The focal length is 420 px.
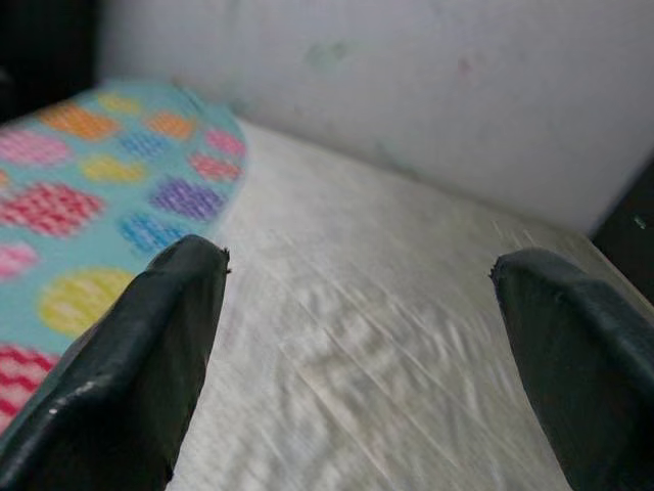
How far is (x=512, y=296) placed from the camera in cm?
9.5

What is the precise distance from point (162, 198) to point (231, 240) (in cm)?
17.1

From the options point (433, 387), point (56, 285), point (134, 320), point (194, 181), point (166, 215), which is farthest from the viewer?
point (194, 181)

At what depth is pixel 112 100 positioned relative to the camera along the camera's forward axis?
109.1cm

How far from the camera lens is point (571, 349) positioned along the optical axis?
71 mm

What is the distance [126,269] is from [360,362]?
1.274ft

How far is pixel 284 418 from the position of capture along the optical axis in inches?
20.31

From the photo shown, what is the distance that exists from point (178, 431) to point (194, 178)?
91.3 centimetres

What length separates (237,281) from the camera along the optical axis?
69.9 cm

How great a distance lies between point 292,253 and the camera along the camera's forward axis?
2.698 ft

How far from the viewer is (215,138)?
3.714 ft

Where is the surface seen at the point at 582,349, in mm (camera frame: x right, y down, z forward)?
(43, 18, 68)

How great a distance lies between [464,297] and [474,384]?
0.256m

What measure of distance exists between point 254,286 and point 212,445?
0.933ft

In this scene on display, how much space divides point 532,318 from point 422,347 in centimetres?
66.4

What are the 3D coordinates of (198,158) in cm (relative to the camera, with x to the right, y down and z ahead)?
(-31.6, -20.7, 101.4)

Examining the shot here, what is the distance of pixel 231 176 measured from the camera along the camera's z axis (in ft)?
3.294

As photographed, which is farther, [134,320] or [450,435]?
[450,435]

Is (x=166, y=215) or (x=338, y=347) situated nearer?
(x=338, y=347)

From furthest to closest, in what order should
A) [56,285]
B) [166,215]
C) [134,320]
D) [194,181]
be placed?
[194,181], [166,215], [56,285], [134,320]

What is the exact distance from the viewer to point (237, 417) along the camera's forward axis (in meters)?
0.497

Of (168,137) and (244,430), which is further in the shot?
(168,137)

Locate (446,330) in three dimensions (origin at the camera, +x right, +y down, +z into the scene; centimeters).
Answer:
(22.4, 16.7, 77.9)
